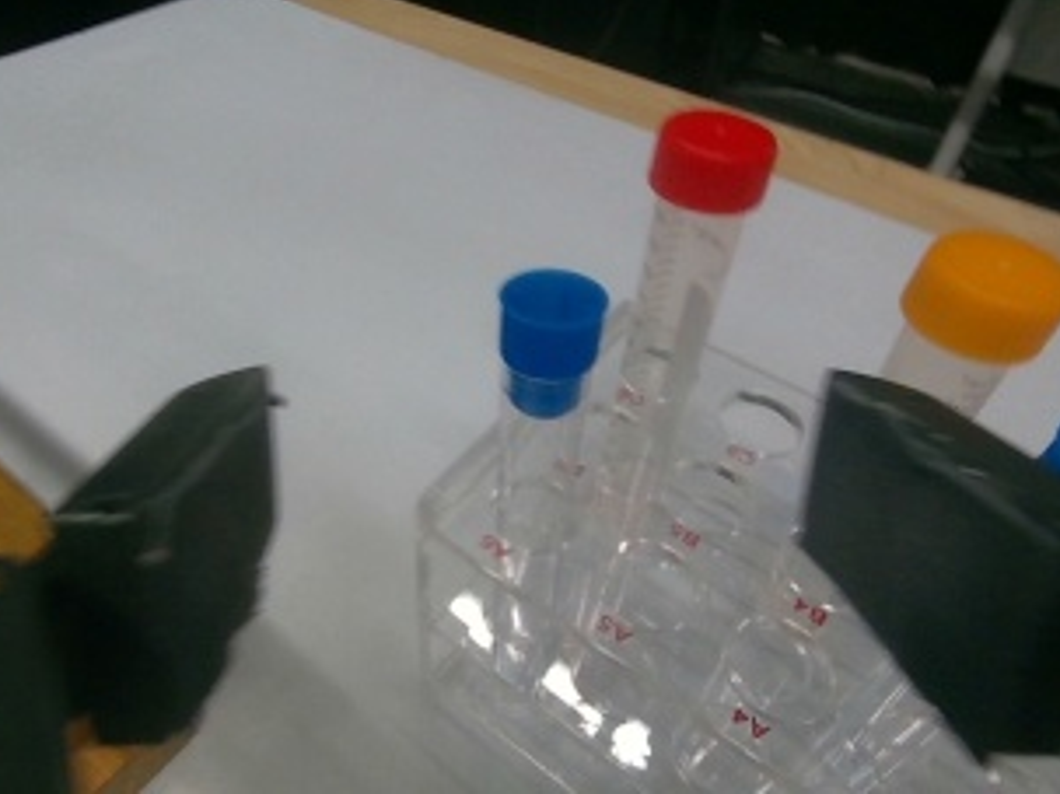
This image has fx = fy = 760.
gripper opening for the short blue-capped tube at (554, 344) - 0.014 m.
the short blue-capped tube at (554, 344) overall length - 0.023 m.
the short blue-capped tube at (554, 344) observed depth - 0.111 m.
